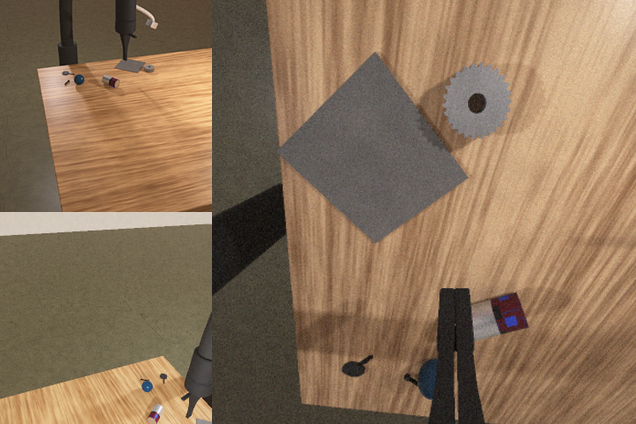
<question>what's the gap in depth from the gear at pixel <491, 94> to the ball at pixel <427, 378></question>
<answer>~12.0 centimetres.</answer>
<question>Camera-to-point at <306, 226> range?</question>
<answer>~21.1 centimetres.</answer>
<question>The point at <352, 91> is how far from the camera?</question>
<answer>~15.6 centimetres.</answer>
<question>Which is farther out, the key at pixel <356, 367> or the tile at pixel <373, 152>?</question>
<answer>The key.</answer>
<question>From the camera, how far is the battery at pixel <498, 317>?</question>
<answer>~20.4 centimetres.</answer>
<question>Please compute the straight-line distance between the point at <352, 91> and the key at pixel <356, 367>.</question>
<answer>~31.1 centimetres.</answer>
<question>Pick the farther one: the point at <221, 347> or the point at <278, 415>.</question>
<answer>The point at <278, 415>.</answer>
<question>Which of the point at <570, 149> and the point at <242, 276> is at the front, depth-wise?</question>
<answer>The point at <570, 149>.</answer>
